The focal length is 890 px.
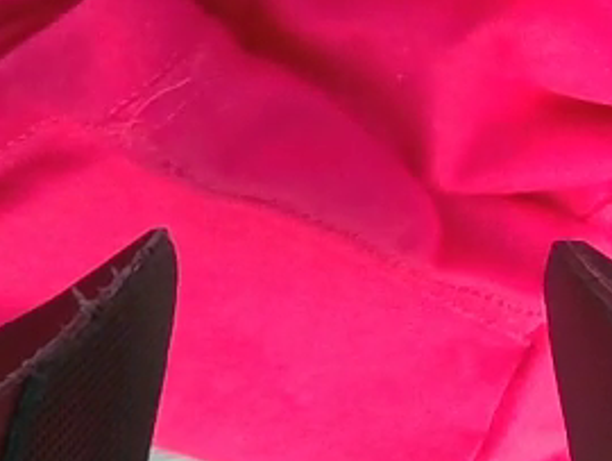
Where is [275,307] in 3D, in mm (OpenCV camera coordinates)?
(-6, 16, 192)

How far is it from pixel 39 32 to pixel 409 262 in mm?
85

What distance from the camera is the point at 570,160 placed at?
0.595 feet

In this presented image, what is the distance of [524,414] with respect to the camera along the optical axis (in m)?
0.203

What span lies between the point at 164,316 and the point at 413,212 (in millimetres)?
62

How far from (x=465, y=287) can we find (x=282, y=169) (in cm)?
4.7

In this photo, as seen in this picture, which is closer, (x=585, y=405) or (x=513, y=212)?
(x=585, y=405)

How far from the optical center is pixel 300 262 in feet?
0.613

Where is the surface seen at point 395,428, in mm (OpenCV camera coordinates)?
(21, 44, 205)

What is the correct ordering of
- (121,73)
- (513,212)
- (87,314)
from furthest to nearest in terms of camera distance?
(513,212) > (121,73) > (87,314)

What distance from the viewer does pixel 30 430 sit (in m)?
0.088

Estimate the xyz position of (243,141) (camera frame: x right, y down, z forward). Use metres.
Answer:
(-0.012, -0.017, 0.174)

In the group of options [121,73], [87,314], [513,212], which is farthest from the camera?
[513,212]

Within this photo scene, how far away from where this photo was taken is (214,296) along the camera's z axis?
0.622 ft

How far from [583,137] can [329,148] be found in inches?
2.11

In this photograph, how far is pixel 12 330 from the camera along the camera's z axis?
0.105 m

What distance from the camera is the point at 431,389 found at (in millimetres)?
202

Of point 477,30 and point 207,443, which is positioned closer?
point 477,30

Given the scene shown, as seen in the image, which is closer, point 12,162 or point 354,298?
point 12,162

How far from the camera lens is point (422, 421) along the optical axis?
0.672ft

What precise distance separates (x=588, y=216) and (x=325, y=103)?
0.066m

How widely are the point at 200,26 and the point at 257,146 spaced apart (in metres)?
0.025

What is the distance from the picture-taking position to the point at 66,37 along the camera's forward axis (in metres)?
0.163
